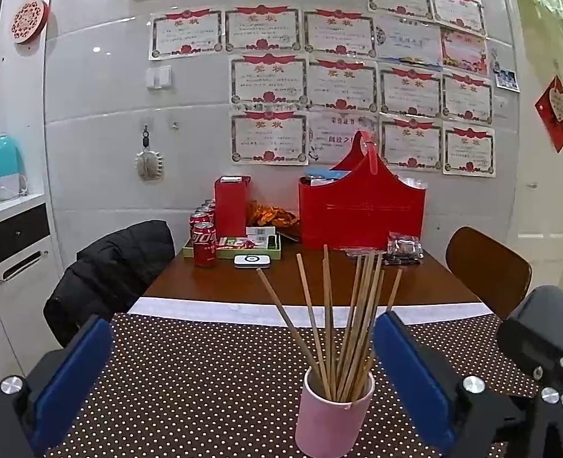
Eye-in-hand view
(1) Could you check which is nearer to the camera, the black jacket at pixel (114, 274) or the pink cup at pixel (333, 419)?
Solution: pink cup
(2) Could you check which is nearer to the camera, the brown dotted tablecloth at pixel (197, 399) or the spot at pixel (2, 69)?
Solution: brown dotted tablecloth at pixel (197, 399)
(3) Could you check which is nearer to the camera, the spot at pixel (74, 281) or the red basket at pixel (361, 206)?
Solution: spot at pixel (74, 281)
